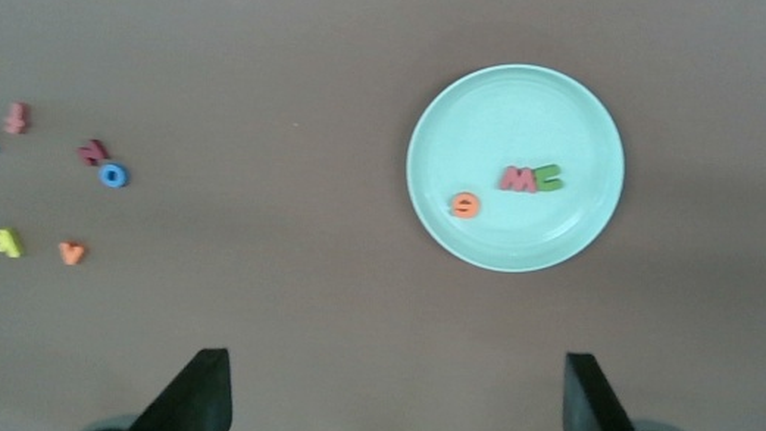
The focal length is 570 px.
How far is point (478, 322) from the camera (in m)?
0.594
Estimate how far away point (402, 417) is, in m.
0.630
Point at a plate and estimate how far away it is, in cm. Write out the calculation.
Position in the image: (510, 130)
Edges: (406, 168), (624, 168)
Size in pixels = 624 - 406 = 218 px
Real size ≈ 20.0 cm
Depth = focal length · real size / size in pixels = 570 · 20.0 / 218 = 52.3 cm
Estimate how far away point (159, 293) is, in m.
0.622
